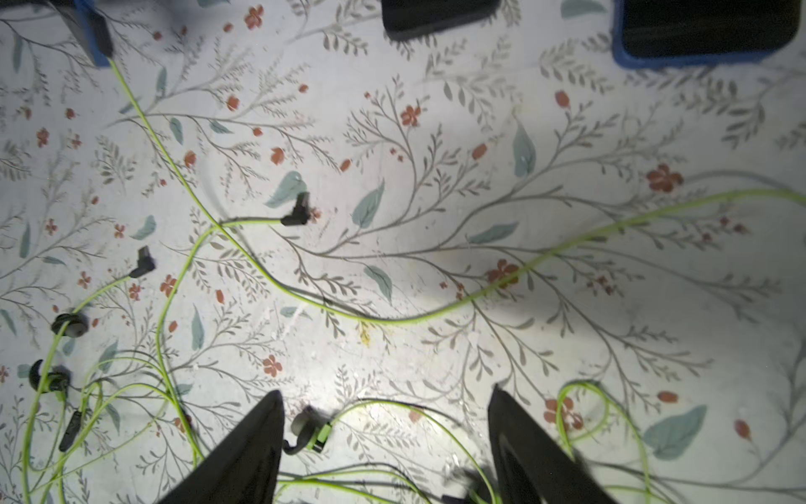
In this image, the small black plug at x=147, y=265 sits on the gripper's left.
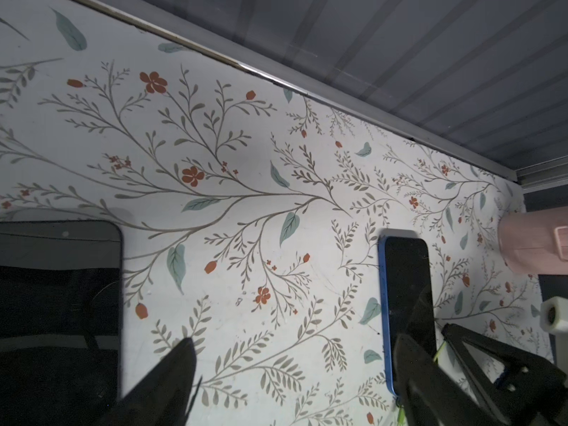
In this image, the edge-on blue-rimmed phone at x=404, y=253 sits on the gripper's right.
